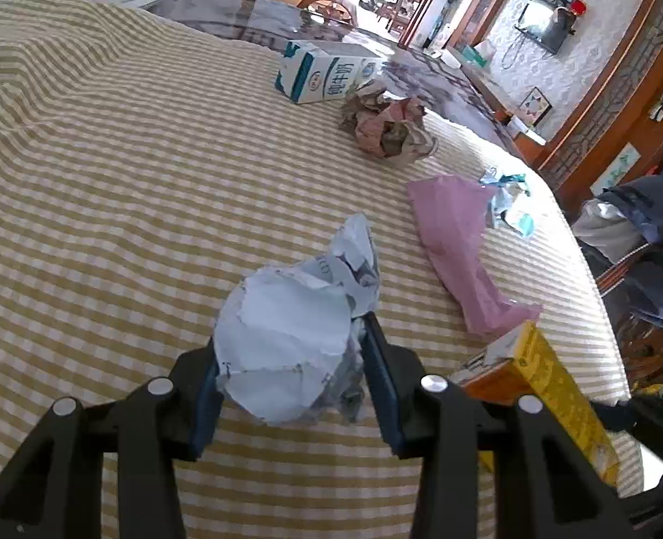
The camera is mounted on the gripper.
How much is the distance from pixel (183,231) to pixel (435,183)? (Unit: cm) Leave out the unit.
17.6
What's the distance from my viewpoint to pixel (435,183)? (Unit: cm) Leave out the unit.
23.5
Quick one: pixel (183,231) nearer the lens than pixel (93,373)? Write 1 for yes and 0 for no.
0
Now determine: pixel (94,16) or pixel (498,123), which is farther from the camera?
pixel (498,123)
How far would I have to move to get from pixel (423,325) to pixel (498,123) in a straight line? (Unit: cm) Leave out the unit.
52.7
